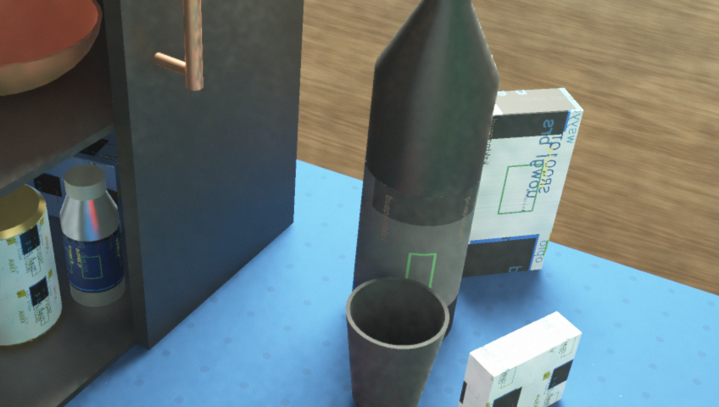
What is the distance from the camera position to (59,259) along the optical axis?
2.523 feet

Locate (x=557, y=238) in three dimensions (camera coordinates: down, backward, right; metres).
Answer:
(0.047, -1.178, 0.263)

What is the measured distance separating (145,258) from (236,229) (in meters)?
0.12

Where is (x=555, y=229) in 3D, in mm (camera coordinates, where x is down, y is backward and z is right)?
(34, -1171, 259)

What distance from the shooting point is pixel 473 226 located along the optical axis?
0.77 meters

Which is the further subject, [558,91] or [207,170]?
[558,91]

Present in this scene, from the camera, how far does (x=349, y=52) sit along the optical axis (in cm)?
116.2

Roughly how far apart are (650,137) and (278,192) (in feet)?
1.62

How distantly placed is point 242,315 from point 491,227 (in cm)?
22.7

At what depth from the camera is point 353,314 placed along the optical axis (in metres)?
0.65

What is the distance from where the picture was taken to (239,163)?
714 mm

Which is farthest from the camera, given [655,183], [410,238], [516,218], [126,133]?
[655,183]

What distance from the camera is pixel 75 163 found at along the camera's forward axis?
0.77 metres

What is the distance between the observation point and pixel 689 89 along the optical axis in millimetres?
1000

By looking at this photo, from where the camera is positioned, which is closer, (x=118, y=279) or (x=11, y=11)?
(x=11, y=11)

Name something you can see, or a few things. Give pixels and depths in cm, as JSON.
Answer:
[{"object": "box", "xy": [522, 366], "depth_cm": 62.5}, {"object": "cup", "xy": [392, 323], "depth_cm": 67.8}]

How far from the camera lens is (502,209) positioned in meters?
0.76

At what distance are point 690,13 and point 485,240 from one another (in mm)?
385
